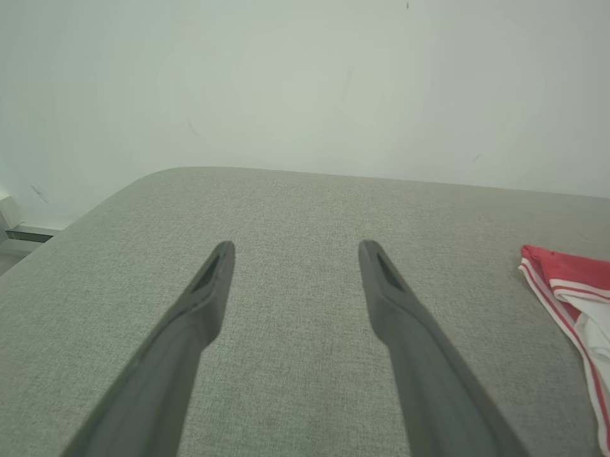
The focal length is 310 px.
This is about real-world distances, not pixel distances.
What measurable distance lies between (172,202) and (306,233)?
0.628 feet

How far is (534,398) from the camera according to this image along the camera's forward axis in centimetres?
19.0

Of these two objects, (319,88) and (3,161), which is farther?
(3,161)

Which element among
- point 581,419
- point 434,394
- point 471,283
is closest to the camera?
point 434,394

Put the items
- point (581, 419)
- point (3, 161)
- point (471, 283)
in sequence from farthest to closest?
point (3, 161)
point (471, 283)
point (581, 419)

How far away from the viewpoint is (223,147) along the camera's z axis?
0.686 metres

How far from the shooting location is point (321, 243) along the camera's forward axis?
31.3 cm

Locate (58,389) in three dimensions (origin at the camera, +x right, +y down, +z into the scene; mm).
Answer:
(-159, 104, 183)

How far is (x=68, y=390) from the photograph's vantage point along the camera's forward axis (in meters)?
0.183

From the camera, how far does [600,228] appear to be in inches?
14.46

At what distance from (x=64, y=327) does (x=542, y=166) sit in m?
0.811

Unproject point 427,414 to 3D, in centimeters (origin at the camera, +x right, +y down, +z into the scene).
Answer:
(2.5, 3.9, 6.2)

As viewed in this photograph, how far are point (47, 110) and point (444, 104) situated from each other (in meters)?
0.867

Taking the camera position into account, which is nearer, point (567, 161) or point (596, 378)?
point (596, 378)

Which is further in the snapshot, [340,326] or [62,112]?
[62,112]

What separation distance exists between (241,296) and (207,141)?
0.525 metres

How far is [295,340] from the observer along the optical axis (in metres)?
0.220

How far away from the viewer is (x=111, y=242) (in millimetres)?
320

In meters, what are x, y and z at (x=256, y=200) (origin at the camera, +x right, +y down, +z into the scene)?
(-0.062, -0.036, 0.399)

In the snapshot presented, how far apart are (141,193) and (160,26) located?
37.0 centimetres

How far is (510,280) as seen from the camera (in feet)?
0.906

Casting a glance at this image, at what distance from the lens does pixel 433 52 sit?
1.845ft

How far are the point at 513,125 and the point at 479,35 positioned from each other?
18.0 centimetres
